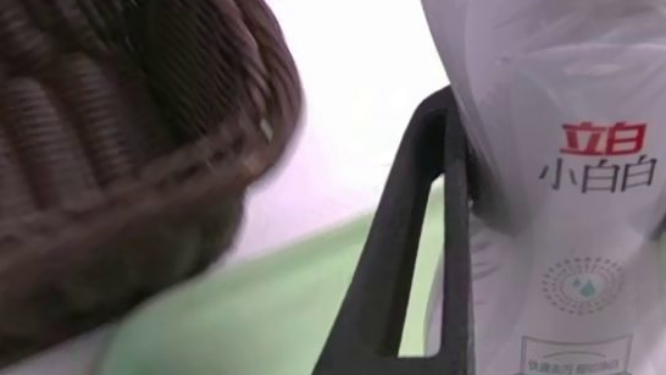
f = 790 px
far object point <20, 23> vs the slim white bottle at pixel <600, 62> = point <20, 23>
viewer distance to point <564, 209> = 13.6 centimetres
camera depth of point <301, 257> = 32.2 centimetres
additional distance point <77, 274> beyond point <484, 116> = 11.4 centimetres
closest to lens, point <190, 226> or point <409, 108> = point <190, 226>
